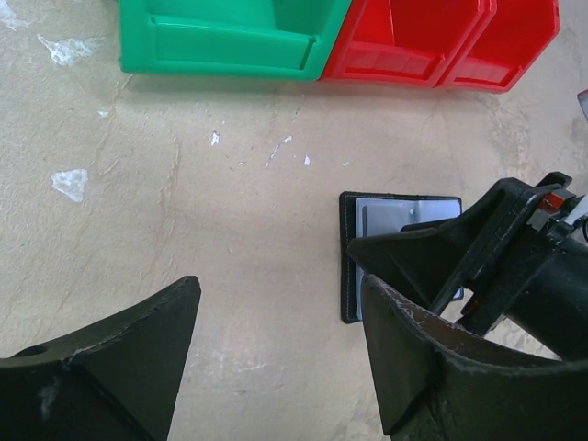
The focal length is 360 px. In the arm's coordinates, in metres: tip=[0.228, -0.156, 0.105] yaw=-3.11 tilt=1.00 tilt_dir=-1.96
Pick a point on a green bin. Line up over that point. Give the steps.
Green bin: pixel (270, 39)
Where the gripper would land: (205, 267)
Offset right in the picture ≈ 0.019 m
Offset up in the picture ≈ 0.130 m
Picture right, in the arm's axes = (cos(yaw), sin(yaw)) = (cos(-3.11), sin(-3.11)) = (-1.000, -0.032)
Picture up, in the arm's axes = (-sin(yaw), cos(yaw)) = (0.032, -1.000)
Move = offset right × picture right + offset up × picture up = 0.019 × (-1.000, -0.032) + 0.130 × (0.032, -1.000) = (-0.015, -0.131) m
Target = tip + move = (0.228, -0.156) + (-0.015, -0.131) = (0.213, -0.287) m
Length of the move = √((-0.015)² + (-0.131)²) = 0.132 m
Lined up to begin with (within 0.02 m)? 0.132 ≥ 0.02, so no
